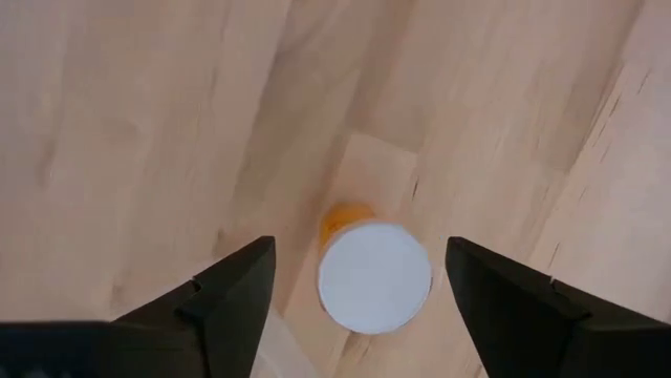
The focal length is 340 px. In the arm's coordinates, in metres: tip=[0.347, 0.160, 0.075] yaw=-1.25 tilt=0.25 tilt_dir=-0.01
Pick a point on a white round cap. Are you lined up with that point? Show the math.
White round cap: at (375, 267)
Where the gripper would land: (357, 235)
Gap right in the image ≈ 0.008 m
Gap up in the image ≈ -0.012 m
Image right, in the arm's axes = (cos(yaw), sin(yaw)) = (cos(-1.25), sin(-1.25)) = (0.315, -0.949)
Image up, in the arm's axes = (-sin(yaw), cos(yaw)) = (0.949, 0.315)
Move = gap right · image right + gap up · image up = 0.008 · (0.315, -0.949) + (-0.012) · (0.949, 0.315) = (-0.009, -0.011) m
Target = tip + move = (0.347, 0.160) + (-0.009, -0.011) = (0.338, 0.149) m
Length of the move = √((-0.009)² + (-0.011)²) = 0.014 m
Lined up (within 0.02 m)? 0.014 < 0.02, so yes
